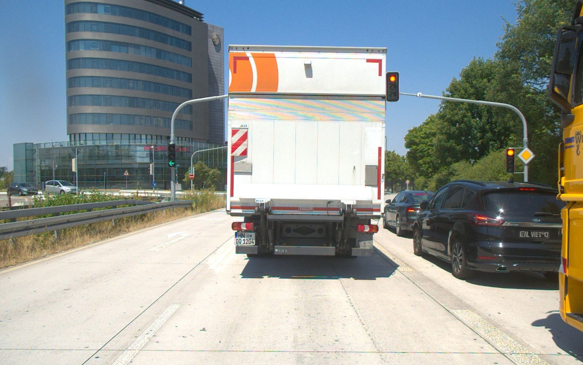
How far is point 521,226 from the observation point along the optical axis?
7853mm

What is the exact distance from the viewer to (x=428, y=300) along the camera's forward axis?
7.02 meters

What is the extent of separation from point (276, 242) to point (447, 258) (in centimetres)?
410

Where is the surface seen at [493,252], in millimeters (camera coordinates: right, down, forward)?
(3146, 1045, 7935)

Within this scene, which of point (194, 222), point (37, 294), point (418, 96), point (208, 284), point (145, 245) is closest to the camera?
point (37, 294)

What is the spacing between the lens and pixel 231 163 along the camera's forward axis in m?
8.00

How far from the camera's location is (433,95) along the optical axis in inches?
978

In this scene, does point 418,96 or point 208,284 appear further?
point 418,96

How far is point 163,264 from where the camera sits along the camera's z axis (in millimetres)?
9697

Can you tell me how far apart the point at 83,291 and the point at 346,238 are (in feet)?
13.3

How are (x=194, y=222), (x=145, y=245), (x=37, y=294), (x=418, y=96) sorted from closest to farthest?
(x=37, y=294) < (x=145, y=245) < (x=194, y=222) < (x=418, y=96)

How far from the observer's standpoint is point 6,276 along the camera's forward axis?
842 centimetres

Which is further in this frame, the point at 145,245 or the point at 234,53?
the point at 145,245

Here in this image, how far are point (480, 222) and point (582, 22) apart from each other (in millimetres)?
4048

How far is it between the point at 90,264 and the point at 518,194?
775cm

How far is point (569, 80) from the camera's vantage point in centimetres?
465

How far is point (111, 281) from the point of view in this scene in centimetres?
805

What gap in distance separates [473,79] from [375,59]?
44.9 m

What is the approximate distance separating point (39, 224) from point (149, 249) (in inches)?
95.0

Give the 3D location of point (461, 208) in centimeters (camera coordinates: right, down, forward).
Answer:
(304, 44, 914)

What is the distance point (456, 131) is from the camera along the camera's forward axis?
1948 inches

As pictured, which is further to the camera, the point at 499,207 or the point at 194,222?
the point at 194,222

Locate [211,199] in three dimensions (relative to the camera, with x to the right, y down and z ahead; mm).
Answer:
(-4589, 909, 29158)
